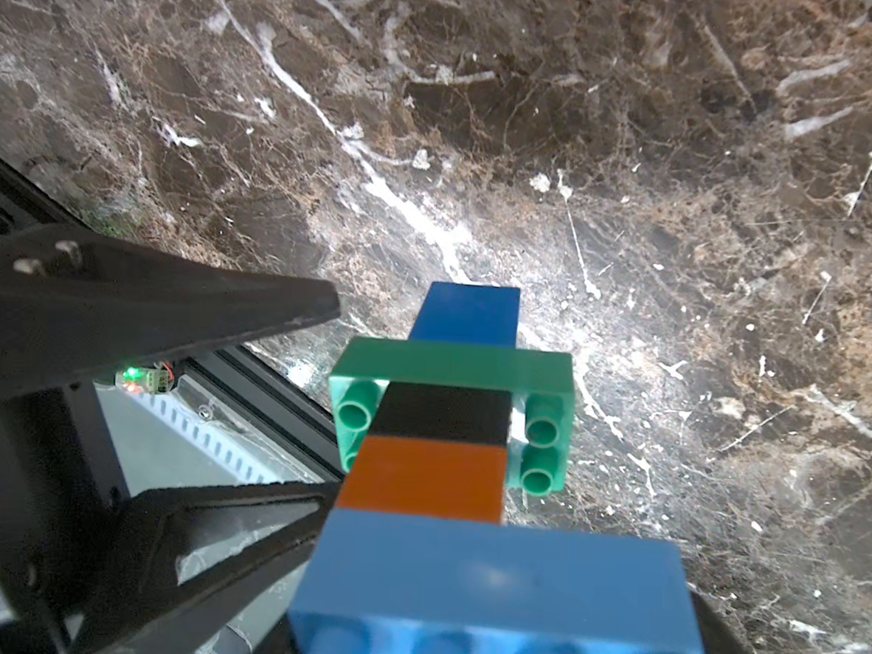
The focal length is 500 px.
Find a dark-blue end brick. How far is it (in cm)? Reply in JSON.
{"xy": [468, 312], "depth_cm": 15.4}
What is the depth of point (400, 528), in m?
0.089
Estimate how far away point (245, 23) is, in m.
0.253
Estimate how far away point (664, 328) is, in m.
0.254
